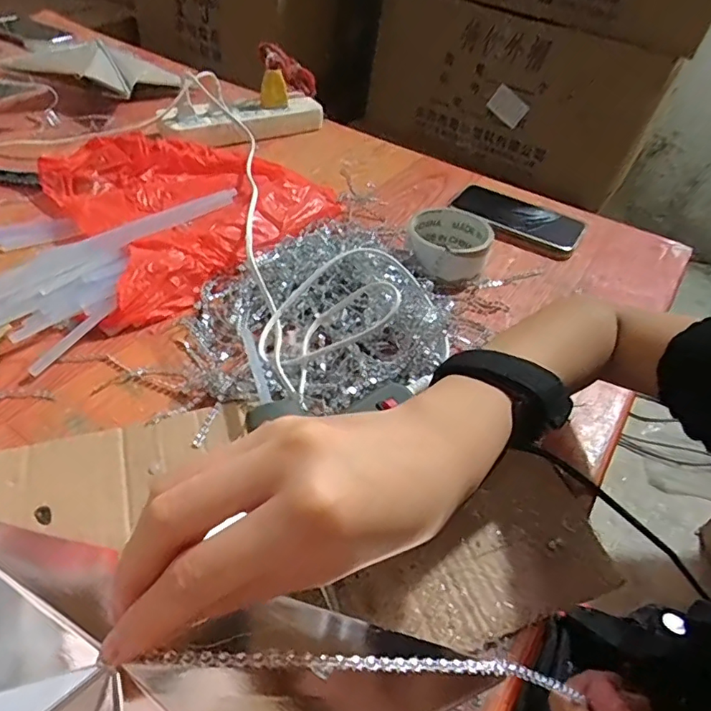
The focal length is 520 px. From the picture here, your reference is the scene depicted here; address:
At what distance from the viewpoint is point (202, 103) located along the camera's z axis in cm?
71.5

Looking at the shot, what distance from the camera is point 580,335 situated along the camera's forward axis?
0.33m

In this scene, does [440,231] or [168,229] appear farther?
[440,231]

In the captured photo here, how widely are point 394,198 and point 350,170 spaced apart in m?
0.08

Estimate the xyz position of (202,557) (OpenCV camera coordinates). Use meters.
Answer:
(-0.044, 0.058, 0.151)

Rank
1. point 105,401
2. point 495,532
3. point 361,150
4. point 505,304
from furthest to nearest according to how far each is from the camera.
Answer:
1. point 361,150
2. point 505,304
3. point 105,401
4. point 495,532

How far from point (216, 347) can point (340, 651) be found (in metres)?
0.28

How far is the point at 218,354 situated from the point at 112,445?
106mm

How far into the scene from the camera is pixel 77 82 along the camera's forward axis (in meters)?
0.75

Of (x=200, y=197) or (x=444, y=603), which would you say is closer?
(x=444, y=603)

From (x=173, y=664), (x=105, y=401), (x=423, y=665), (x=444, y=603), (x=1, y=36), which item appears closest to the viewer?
(x=173, y=664)

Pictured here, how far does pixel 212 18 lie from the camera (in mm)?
1778

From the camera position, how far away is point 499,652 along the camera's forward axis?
275 millimetres

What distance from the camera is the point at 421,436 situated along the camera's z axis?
0.20m

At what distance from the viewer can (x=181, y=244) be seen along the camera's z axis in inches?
18.62

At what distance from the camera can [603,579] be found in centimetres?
30.7

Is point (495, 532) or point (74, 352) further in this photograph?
point (74, 352)

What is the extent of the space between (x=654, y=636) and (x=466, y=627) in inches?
8.42

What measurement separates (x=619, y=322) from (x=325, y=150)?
0.56m

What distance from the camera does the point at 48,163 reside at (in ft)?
1.86

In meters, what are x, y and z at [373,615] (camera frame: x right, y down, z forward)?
(0.009, 0.137, 0.277)

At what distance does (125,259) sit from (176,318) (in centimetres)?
7.6

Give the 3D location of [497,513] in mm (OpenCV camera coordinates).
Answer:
(89, 99, 328)
